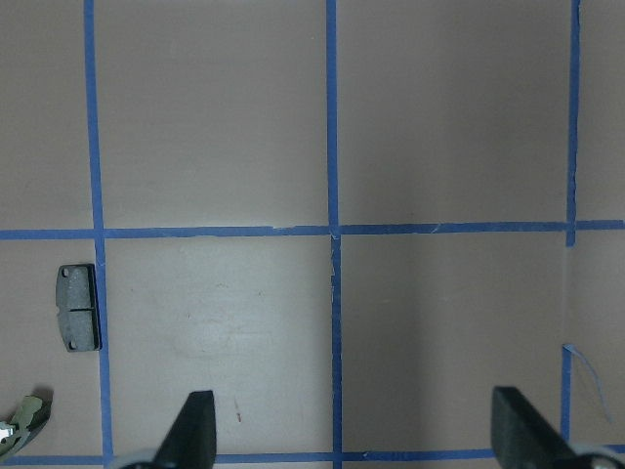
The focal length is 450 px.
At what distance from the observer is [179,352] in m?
0.470

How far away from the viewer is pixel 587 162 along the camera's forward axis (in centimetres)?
46.0

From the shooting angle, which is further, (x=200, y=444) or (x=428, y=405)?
(x=428, y=405)

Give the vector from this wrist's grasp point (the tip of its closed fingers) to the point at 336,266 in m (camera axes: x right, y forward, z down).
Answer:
(0.009, 0.305, -0.027)

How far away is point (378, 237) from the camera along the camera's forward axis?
1.522ft

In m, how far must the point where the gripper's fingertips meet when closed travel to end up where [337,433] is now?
0.350

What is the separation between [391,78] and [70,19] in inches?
12.75

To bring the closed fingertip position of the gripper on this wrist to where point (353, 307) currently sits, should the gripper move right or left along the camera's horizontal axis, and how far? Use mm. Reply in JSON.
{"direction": "right", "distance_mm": 27}

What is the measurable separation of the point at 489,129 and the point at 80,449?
53.9 centimetres

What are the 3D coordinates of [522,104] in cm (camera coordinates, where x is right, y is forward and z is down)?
(20.9, 45.6, -13.3)

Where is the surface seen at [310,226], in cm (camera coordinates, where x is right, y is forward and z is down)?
(-0.5, 46.3, -1.0)

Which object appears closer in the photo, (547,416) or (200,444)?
(200,444)

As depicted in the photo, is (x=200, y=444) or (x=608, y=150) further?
(x=608, y=150)

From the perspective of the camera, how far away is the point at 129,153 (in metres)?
0.457

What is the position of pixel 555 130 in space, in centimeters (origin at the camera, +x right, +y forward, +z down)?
(24.3, 45.8, -10.7)

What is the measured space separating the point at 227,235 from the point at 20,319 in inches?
9.12

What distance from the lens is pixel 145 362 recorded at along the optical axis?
471mm

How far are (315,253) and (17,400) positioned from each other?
0.349 metres

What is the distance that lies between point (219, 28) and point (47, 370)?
1.287 feet

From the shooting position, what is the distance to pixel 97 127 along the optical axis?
1.493 ft

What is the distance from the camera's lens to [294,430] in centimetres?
47.6

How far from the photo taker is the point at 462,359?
1.551 ft

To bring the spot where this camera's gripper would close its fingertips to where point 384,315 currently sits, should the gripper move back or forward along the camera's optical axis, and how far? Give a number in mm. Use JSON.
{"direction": "forward", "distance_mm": 309}

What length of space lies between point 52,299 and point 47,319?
2.2cm

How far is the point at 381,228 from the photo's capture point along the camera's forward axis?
1.520 ft
